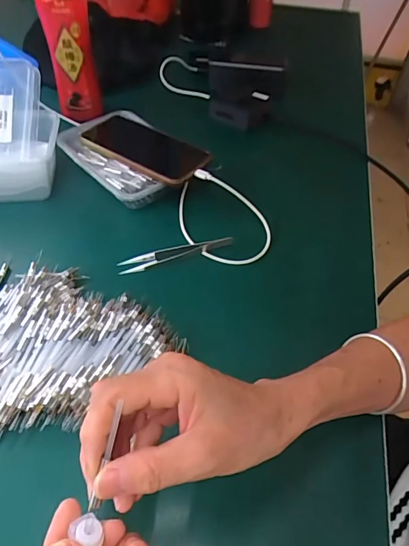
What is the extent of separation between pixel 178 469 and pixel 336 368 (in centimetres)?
13.5

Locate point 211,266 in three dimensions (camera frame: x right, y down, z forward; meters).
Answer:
(0.008, -0.007, 0.461)

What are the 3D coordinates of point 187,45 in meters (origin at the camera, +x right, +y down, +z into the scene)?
(-0.034, -0.465, 0.853)

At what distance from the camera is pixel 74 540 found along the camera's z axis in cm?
21.8

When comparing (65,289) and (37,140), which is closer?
(65,289)

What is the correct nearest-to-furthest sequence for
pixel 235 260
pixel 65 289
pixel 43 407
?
pixel 43 407 < pixel 65 289 < pixel 235 260

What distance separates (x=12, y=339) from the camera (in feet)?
1.18

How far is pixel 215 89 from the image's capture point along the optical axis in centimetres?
75.1

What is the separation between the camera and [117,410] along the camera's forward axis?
0.22 m

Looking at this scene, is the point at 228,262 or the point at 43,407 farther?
the point at 228,262

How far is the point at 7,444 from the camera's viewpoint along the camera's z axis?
31.4 cm

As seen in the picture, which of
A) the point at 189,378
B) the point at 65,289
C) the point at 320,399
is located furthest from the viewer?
the point at 65,289

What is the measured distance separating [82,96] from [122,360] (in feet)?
1.46

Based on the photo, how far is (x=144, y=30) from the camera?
0.84 meters

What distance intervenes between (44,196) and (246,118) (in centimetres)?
34.0

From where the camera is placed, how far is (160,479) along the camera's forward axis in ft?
0.70

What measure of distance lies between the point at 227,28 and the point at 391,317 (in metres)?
1.07

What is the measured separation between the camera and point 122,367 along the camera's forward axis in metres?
0.35

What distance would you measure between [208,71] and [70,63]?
256mm

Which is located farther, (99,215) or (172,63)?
(172,63)

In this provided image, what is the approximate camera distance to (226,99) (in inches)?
25.59

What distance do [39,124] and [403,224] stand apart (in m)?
1.48

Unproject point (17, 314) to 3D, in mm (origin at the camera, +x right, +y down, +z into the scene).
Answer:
(-167, 37, 372)
